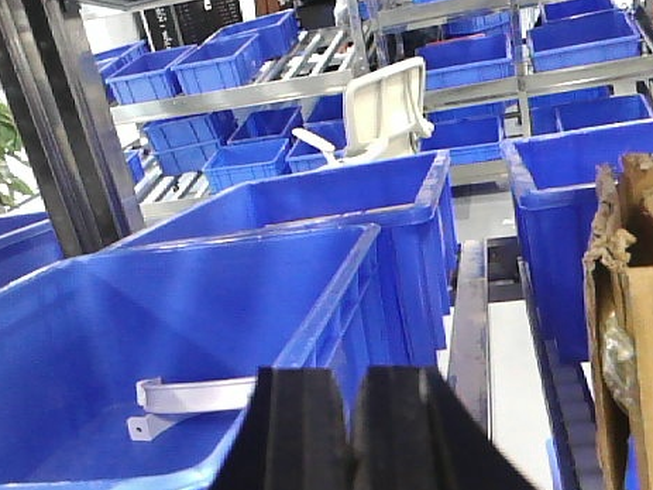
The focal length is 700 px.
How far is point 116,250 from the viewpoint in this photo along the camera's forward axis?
28.57 inches

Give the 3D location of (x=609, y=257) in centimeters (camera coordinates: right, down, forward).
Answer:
(13.1, 0.6, 32.0)

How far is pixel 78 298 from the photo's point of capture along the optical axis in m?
0.707

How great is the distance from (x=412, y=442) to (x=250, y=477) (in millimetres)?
23

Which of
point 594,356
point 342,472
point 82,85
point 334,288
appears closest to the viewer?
point 342,472

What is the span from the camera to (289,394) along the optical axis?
10.9 cm

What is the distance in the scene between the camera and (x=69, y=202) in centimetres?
83.9

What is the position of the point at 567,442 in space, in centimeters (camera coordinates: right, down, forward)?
(18.0, 14.7, 52.1)

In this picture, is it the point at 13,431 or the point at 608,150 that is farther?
the point at 608,150

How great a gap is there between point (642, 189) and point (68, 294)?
1.757 ft

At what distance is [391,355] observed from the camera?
25.18 inches

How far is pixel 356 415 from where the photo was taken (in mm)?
105

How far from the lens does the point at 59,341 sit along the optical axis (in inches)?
26.61

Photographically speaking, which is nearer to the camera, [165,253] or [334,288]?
[334,288]

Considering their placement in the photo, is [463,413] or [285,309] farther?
[285,309]

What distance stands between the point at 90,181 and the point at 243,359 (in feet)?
1.022

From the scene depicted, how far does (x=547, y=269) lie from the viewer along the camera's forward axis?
2.115ft

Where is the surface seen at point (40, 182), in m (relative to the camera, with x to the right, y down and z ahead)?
(-0.341, -0.074, 0.842)

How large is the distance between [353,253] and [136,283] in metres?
0.288

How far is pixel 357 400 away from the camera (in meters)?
0.109

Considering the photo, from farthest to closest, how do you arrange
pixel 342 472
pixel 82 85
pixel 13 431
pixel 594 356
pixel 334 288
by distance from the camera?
1. pixel 82 85
2. pixel 13 431
3. pixel 334 288
4. pixel 594 356
5. pixel 342 472

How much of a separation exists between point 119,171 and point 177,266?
0.236 metres

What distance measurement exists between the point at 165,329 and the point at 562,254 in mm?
402
